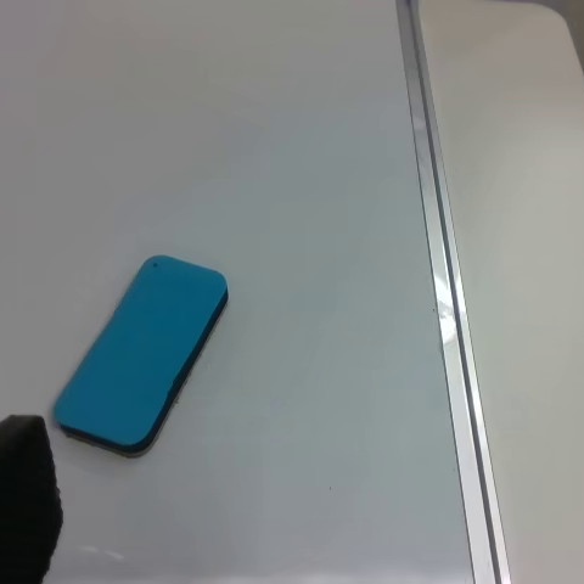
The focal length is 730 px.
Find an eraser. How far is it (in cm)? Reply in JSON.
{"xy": [142, 353], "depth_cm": 37.7}
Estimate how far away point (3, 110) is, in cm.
51.5
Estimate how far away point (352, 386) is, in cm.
39.3
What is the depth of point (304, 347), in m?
0.406
